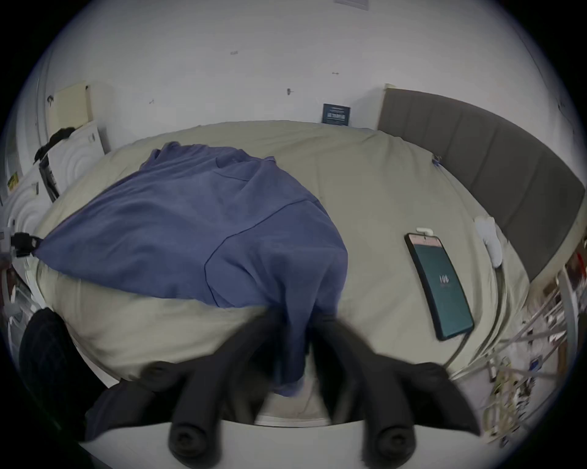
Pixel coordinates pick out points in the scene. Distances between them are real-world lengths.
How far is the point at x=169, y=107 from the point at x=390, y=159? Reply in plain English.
Straight-line distance, the point at x=169, y=107 to the point at x=390, y=159: 134.8 cm.
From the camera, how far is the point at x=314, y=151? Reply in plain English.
The photo places the point at x=314, y=151 at a depth of 41.6 cm.
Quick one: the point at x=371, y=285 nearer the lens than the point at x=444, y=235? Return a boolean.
True
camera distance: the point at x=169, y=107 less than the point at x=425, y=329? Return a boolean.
False
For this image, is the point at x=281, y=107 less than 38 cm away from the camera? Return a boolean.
False
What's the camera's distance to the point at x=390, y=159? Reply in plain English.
The point at x=390, y=159 sits 43.0 cm from the camera.
